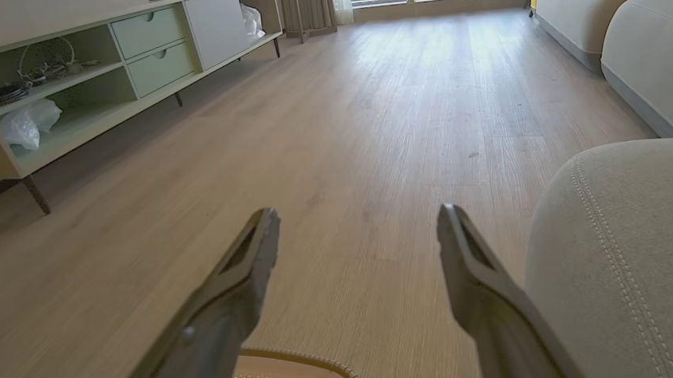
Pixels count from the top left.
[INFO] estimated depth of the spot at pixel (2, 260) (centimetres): 108
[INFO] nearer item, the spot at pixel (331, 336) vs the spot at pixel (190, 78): spot at pixel (331, 336)
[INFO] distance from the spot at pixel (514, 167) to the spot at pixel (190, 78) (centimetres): 141
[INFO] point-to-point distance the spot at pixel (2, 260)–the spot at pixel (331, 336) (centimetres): 95
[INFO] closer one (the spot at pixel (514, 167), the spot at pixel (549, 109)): spot at pixel (514, 167)
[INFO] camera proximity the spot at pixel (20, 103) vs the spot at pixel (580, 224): spot at pixel (580, 224)
